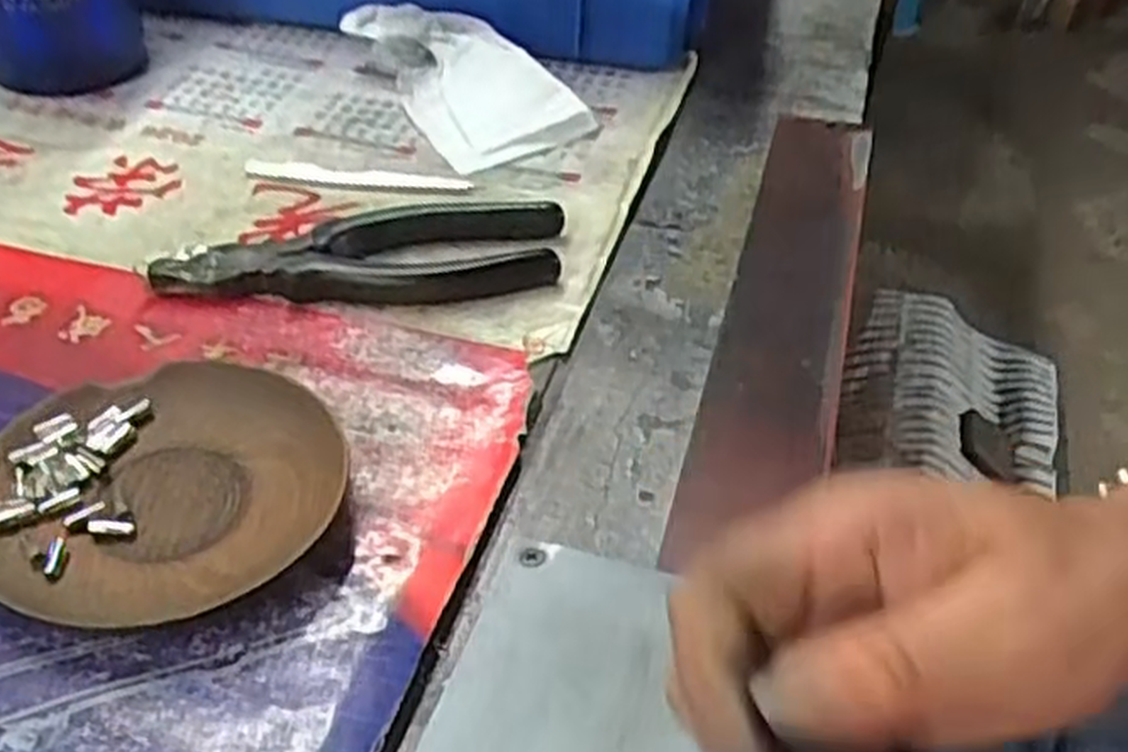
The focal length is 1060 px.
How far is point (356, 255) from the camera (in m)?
0.429
